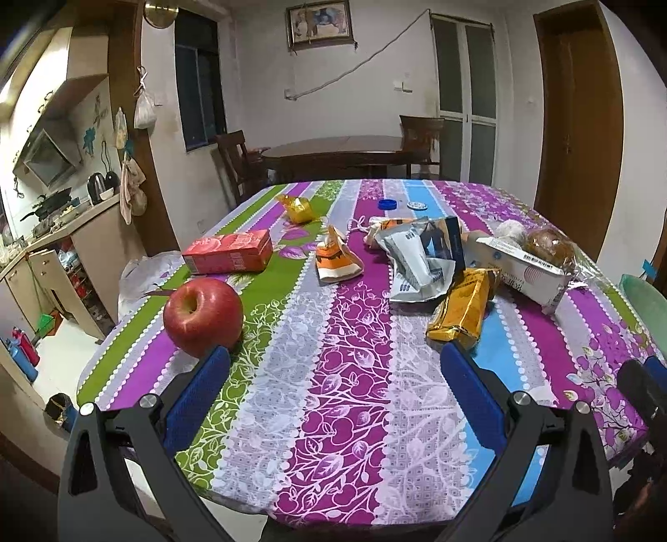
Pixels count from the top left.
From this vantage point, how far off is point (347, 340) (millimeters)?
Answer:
228
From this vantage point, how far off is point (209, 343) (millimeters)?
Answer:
188
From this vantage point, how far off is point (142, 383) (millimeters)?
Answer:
185
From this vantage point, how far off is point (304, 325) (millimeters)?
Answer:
248
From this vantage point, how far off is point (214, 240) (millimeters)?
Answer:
360
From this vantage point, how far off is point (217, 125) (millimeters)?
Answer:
1907
